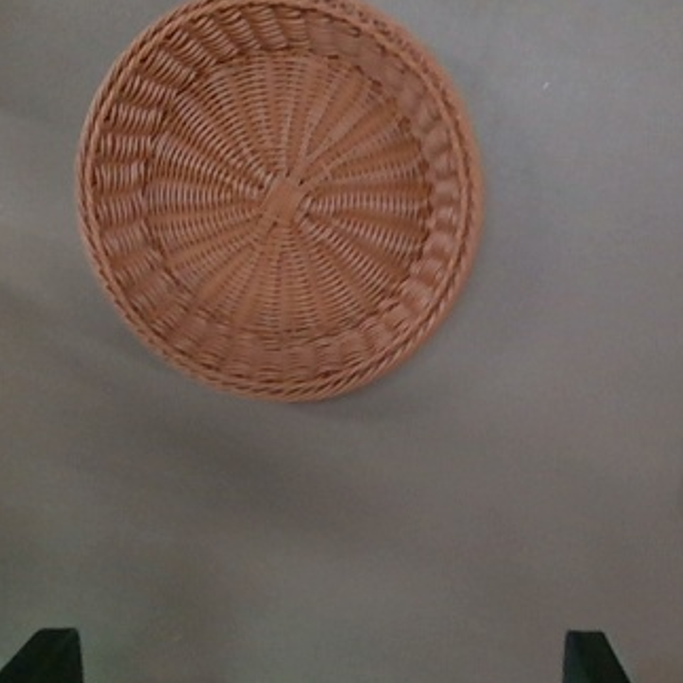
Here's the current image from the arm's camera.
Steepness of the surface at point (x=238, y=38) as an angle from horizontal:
55 degrees
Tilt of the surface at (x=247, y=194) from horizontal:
2 degrees
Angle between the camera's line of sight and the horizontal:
77 degrees
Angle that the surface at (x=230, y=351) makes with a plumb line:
42 degrees
